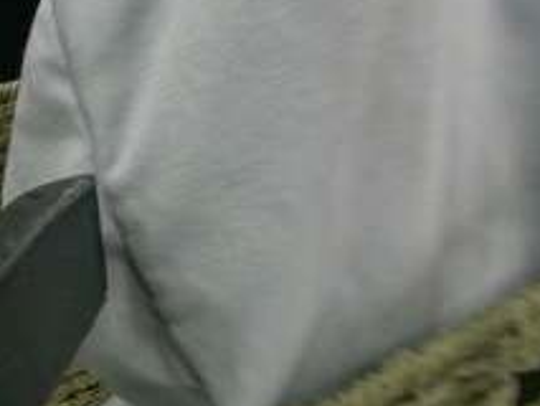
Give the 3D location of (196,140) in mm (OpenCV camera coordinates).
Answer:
(-14, -12, 109)

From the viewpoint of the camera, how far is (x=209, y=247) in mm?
113

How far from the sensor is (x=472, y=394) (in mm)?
127

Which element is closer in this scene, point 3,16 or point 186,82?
point 186,82

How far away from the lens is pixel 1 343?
0.223 ft

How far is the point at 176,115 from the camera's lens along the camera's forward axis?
0.109 metres

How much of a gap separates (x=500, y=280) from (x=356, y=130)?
2.40 inches

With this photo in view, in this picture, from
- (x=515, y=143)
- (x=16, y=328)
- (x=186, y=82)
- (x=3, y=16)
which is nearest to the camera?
(x=16, y=328)

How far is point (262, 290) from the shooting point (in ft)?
0.376

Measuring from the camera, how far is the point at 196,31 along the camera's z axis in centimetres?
10.6

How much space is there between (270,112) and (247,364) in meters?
0.052

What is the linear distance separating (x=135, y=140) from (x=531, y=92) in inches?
3.64

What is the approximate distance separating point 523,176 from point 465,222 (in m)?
0.021

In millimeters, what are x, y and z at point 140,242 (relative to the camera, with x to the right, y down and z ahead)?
(-22, 7, 97)

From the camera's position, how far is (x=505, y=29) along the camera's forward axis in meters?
0.121

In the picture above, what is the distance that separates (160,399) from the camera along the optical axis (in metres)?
0.123

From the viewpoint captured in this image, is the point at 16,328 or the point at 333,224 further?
the point at 333,224

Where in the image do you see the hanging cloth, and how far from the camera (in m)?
(363, 143), 0.114 m
